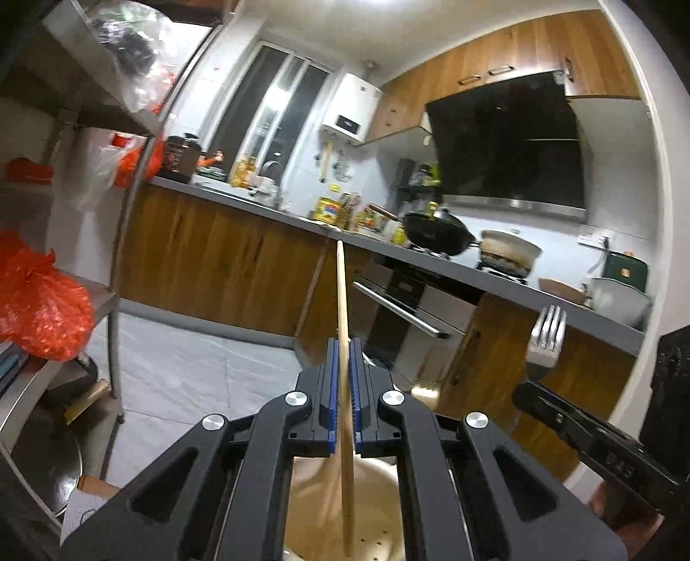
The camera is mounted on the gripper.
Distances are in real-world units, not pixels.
How far are point <567, 229> and point <268, 354> from each other? 5.5 feet
Does the gap between the lens and point <367, 346> exceed 1 foot? Yes
Tell me the distance from the viewpoint to point <196, 256>. 4.1 feet
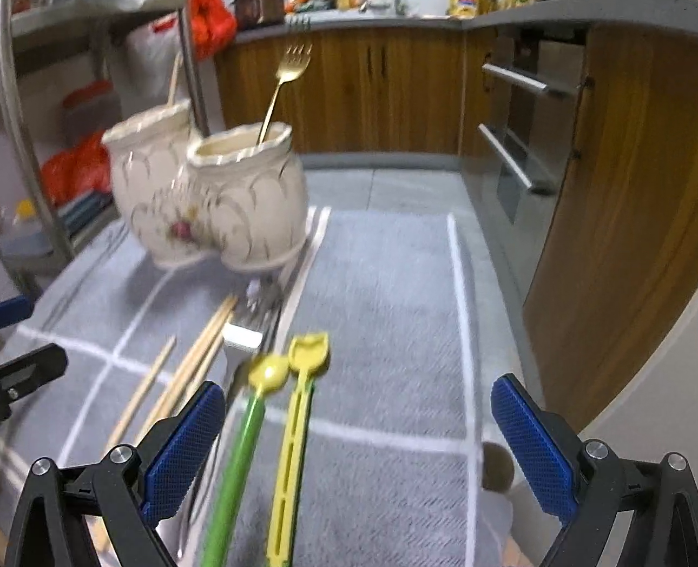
How far are point <259, 480> and point <432, 14> from each other? 6.9 feet
Does the gap between the lens and point <346, 5> exceed 3 feet? Yes
Tell me the distance from the viewpoint to point <573, 43>. 1.2 feet
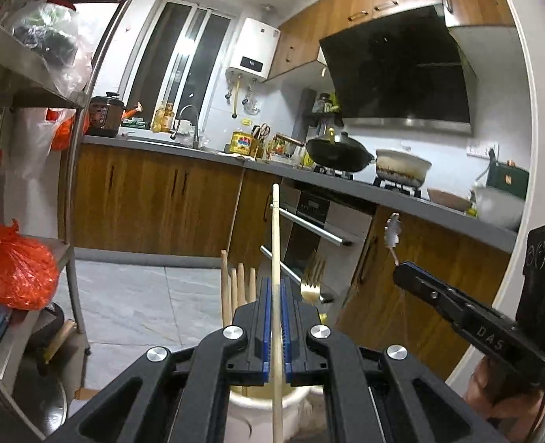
How far are point <191, 233> and point <456, 91> from each other? 5.5 feet
Does the gap between the lens and point <191, 233> exceed 9 feet? No
Tell me the distance from the viewpoint to point <334, 270>. 2.6 feet
